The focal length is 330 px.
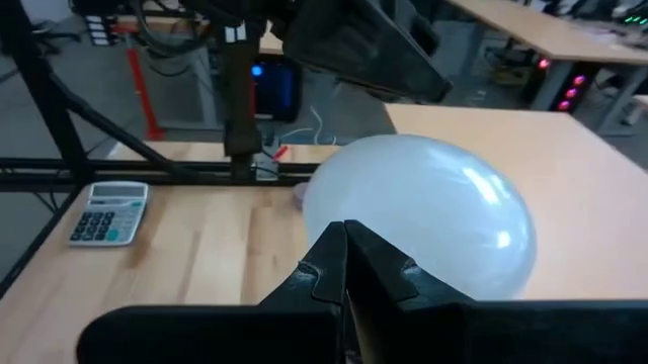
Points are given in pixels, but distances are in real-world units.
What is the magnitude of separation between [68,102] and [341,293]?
0.775 meters

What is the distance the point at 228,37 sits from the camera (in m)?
0.516

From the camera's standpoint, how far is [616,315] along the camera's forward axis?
0.036 m

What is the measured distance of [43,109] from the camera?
0.627 metres

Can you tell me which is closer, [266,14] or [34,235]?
[266,14]

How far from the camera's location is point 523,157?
1002 millimetres

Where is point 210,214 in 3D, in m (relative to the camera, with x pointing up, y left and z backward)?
(-0.073, 0.244, -0.715)

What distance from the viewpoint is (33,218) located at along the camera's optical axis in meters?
0.663

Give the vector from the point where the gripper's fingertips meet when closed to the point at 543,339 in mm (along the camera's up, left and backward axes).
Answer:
(1, -14, 73)

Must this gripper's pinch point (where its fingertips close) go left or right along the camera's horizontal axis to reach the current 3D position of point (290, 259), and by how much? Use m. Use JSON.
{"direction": "left", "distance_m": 0.075}

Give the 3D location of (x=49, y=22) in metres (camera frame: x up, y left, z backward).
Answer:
(1.556, 2.683, -3.205)

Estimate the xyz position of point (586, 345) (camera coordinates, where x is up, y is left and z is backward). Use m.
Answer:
(-0.018, -0.030, -0.037)

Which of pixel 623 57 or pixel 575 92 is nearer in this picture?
pixel 623 57

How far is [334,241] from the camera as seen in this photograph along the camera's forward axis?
8.9cm

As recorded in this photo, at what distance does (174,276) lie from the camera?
0.593 m

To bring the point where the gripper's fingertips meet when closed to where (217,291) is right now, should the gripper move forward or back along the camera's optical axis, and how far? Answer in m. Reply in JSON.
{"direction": "forward", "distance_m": 0.468}

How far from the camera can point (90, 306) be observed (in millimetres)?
535

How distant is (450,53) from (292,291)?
4010 mm

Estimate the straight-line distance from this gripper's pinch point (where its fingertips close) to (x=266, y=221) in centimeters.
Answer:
62.4

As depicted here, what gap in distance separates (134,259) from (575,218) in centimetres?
98.6

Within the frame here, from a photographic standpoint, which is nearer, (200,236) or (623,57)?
(200,236)

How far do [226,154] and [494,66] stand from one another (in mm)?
3745

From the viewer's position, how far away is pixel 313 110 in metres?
2.655

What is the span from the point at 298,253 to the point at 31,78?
0.582 meters

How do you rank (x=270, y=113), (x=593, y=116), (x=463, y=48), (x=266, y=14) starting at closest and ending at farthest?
(x=266, y=14) < (x=270, y=113) < (x=593, y=116) < (x=463, y=48)

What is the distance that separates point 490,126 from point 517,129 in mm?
98

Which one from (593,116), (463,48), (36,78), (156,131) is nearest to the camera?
(36,78)
